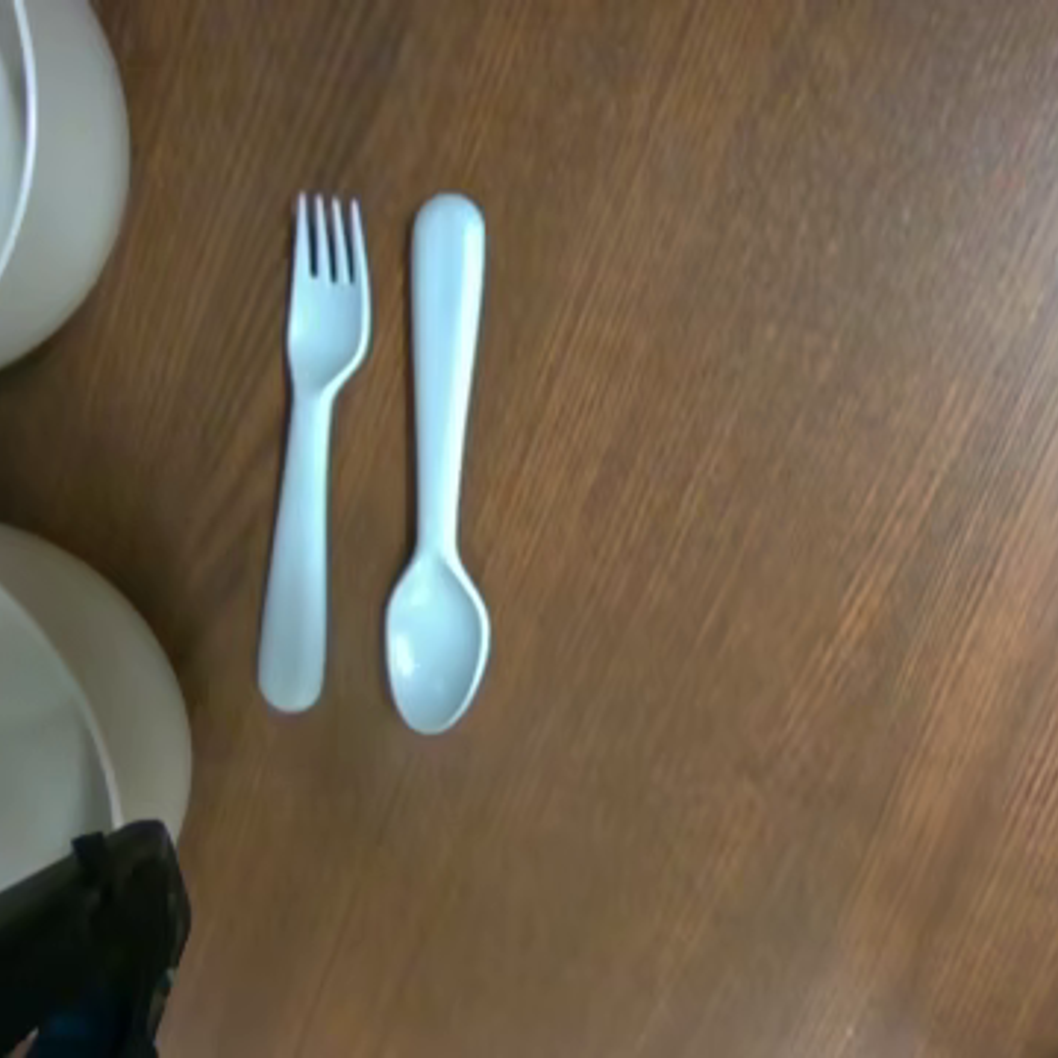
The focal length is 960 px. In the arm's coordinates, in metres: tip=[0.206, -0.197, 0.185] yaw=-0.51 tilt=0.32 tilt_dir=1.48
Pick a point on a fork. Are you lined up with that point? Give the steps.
Fork: pixel (327, 339)
Where the gripper would land: (733, 551)
Offset right in the image ≈ -0.123 m
Offset up in the image ≈ 0.064 m
Image right, in the arm's axes = (cos(yaw), sin(yaw)) = (cos(-0.51), sin(-0.51)) = (0.873, -0.488)
Image up, in the arm's axes = (-sin(yaw), cos(yaw)) = (0.488, 0.873)
Move = offset right × image right + offset up × image up = -0.123 × (0.873, -0.488) + 0.064 × (0.488, 0.873) = (-0.076, 0.116) m
New position = tip + move = (0.206, -0.197) + (-0.076, 0.116) = (0.130, -0.081) m
Length of the move = √((-0.076)² + 0.116²) = 0.139 m
Lined up (within 0.02 m)? 0.139 ≥ 0.02, so no
